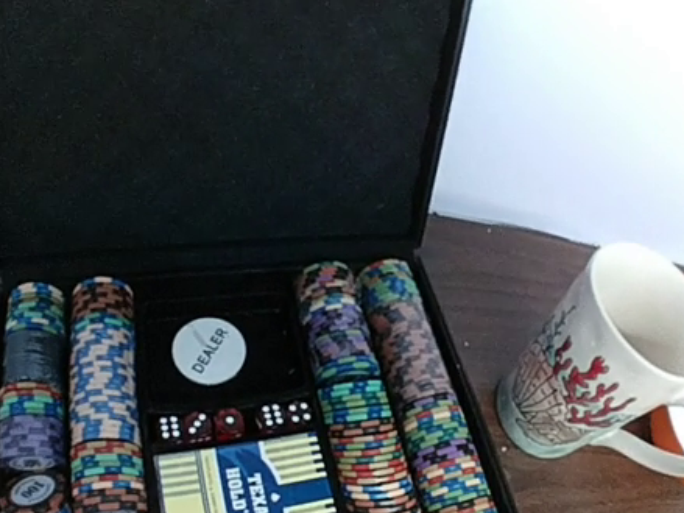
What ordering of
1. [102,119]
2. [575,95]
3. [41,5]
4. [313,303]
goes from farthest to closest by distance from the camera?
[575,95] > [313,303] > [102,119] > [41,5]

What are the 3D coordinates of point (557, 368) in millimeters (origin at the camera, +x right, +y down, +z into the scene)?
(120, 62, 271)

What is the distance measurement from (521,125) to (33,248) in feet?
1.202

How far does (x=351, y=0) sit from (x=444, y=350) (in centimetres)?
22.6

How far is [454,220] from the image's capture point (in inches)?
18.11

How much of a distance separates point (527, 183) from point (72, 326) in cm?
37.5

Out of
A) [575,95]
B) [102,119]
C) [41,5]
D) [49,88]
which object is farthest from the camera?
[575,95]

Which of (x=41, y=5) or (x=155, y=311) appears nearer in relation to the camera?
(x=41, y=5)

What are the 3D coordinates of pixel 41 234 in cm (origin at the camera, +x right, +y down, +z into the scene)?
(-19.0, -1.7, 29.5)

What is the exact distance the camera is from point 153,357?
313 mm

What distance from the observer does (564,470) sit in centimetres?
32.2

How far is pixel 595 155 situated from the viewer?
1.358 ft

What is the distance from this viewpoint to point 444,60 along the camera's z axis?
0.316 metres

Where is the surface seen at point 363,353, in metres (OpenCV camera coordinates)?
(0.013, 0.056, 0.301)

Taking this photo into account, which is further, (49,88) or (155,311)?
(155,311)

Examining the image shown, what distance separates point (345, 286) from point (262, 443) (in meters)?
0.111

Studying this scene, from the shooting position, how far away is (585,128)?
0.394 meters

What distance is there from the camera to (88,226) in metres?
0.304

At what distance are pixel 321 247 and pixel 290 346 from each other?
0.070 meters

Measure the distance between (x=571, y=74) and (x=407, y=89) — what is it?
139 millimetres

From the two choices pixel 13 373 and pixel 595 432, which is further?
pixel 595 432

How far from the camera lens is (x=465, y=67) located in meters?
0.361

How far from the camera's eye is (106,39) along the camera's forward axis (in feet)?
0.831
